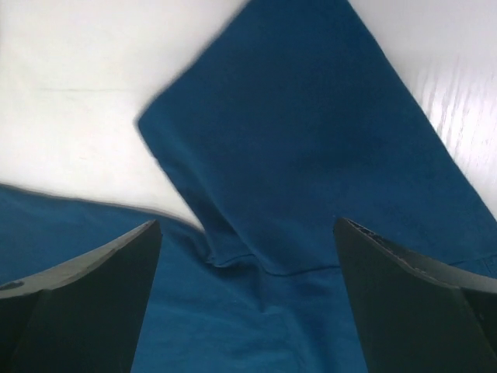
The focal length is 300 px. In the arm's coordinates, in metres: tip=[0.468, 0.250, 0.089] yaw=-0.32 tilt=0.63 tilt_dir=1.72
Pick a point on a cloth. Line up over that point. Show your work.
Cloth: at (290, 131)
Where the gripper would land: (277, 186)
Error right in the picture: about 0.009 m
Error up in the picture: about 0.038 m
Picture right, in the arm's axes = (cos(yaw), sin(yaw)) = (cos(-0.32), sin(-0.32)) = (0.949, -0.315)
Picture up, in the arm's axes = (-sin(yaw), cos(yaw)) = (0.315, 0.949)
Move = error right * picture right + error up * picture up = 0.009 * (0.949, -0.315) + 0.038 * (0.315, 0.949) = (0.021, 0.033) m
Target = tip + move = (0.468, 0.250) + (0.021, 0.033) = (0.489, 0.283) m
Length of the move = sqrt(0.021^2 + 0.033^2) = 0.039 m
Lined up before moving (within 0.02 m)? 0.039 >= 0.02, so no
